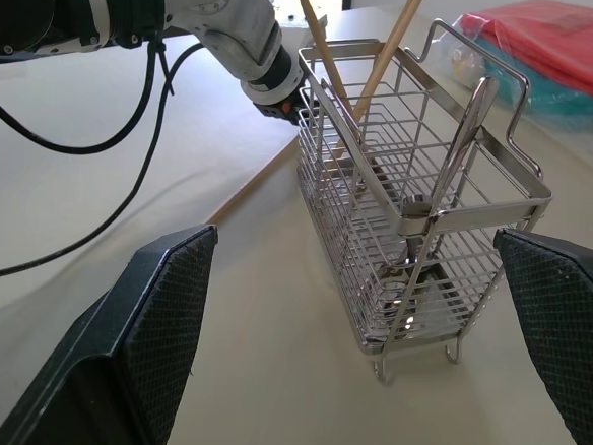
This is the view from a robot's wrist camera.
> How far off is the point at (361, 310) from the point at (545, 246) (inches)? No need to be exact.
The distance is about 8 inches.
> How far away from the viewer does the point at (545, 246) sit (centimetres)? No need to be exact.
Looks like 8 centimetres.
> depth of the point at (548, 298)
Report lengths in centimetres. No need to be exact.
It's 8 centimetres away.
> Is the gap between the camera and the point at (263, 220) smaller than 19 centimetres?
No
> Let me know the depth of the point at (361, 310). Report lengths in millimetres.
281 millimetres or so.
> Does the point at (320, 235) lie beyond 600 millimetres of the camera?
No
